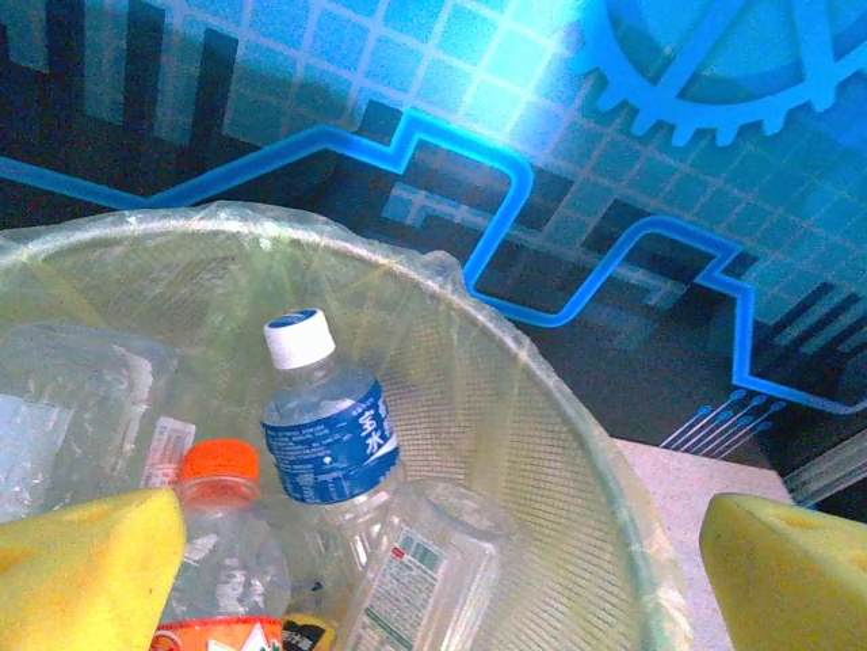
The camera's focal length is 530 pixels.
- distance, fingertips to the white-capped bottle at pixel (325, 434): 16 centimetres
